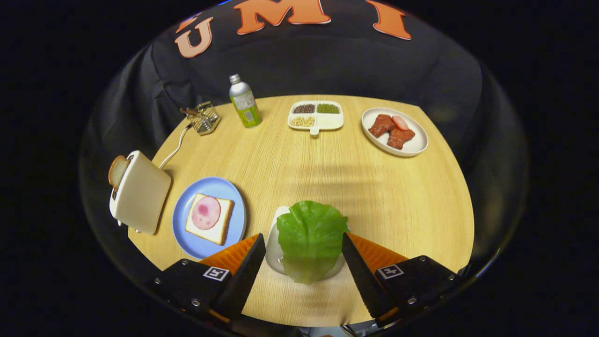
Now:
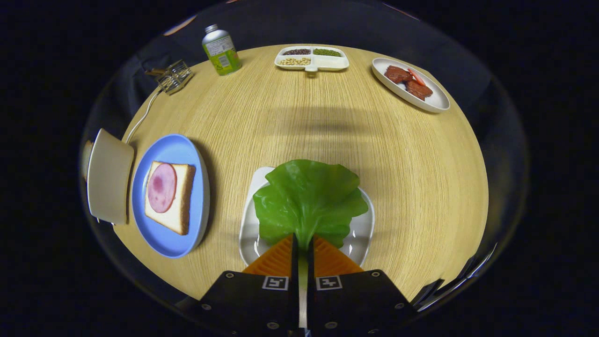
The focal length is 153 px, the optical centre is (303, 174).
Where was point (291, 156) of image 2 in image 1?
[300, 199]
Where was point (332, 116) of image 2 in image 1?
[328, 171]
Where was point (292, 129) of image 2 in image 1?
[301, 181]
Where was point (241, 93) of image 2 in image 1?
[264, 150]
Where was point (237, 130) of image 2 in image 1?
[264, 180]
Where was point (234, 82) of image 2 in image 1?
[258, 138]
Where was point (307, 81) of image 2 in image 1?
[311, 141]
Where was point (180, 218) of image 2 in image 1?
[221, 234]
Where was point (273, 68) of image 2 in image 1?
[287, 127]
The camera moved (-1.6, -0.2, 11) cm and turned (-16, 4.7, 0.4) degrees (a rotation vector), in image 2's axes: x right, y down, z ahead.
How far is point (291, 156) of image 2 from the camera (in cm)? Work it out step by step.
Match in image 1: (300, 199)
Lens distortion: small
Corrected for the turn = (300, 199) rotated by (16, -4.7, -0.4) degrees = (287, 156)
Parallax in x = 287 − 291 = -4 px, too small to triangulate
Depth ≈ 18.8 cm
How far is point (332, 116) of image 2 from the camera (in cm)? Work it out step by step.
Match in image 1: (328, 171)
Lens distortion: too large to triangulate
Depth ≈ 20.0 cm
